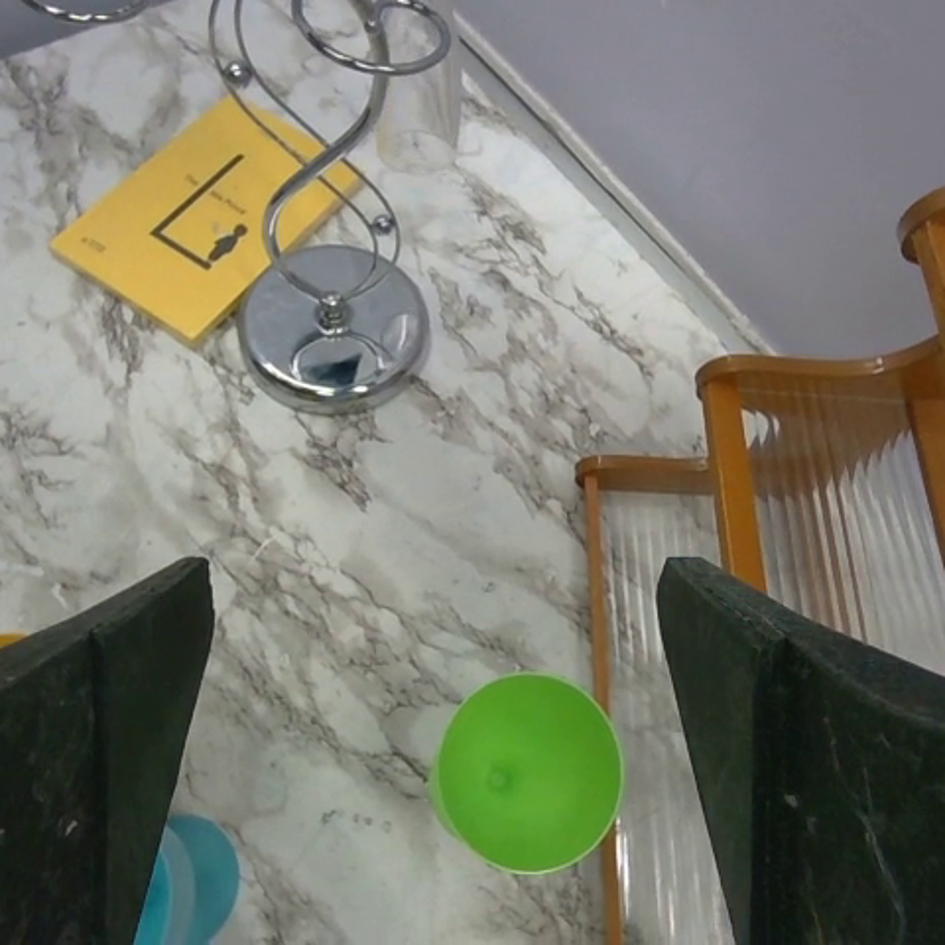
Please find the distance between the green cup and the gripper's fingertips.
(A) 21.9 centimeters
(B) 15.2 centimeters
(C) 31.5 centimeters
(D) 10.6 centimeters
(C) 31.5 centimeters
